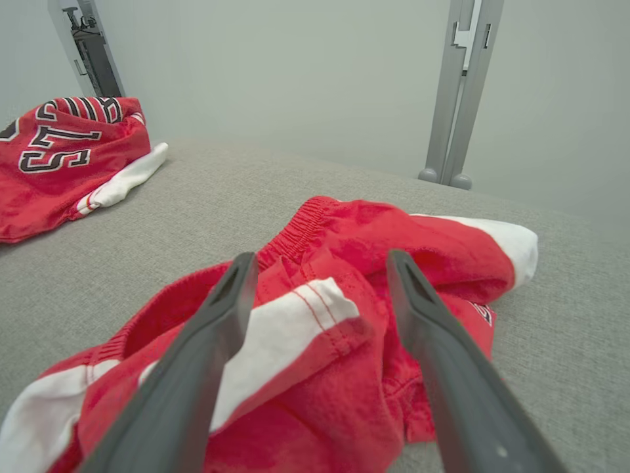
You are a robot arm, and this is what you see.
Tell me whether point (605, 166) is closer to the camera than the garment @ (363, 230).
No.
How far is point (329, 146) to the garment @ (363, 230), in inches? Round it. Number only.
24
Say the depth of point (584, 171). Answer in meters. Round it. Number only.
0.54
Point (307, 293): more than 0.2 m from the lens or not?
No.
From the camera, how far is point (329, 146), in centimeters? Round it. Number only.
76
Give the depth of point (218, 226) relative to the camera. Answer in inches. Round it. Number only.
12
